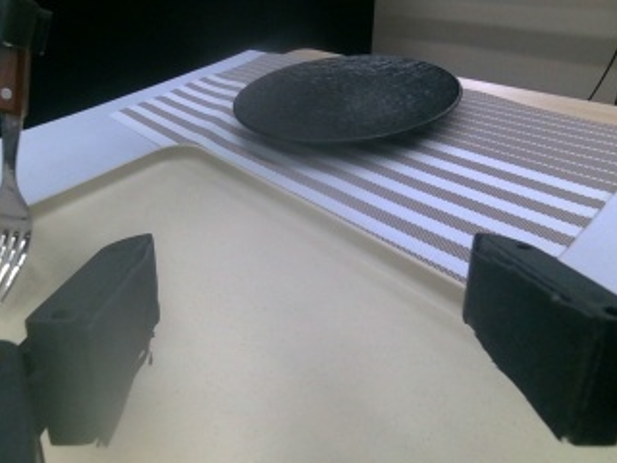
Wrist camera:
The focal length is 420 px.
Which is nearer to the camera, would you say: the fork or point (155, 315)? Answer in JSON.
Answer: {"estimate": "point (155, 315)"}
